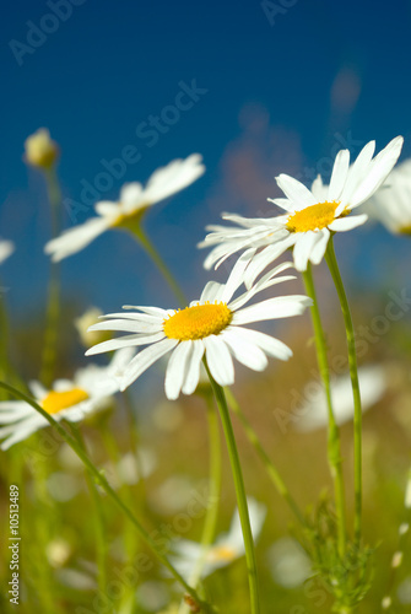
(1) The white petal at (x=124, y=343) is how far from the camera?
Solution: Roughly 0.208 meters from the viewpoint.
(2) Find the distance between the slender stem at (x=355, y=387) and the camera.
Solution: I'd estimate 0.205 meters.
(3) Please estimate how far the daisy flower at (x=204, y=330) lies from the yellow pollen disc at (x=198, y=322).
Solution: They're about 0.003 meters apart.
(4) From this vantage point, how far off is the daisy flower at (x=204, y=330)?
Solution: It's 0.207 meters away.
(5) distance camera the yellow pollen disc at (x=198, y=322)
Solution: Maybe 0.209 meters.
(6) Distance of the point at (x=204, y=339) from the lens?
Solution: It's 0.205 meters away.
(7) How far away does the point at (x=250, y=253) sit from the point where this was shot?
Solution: About 0.210 meters.
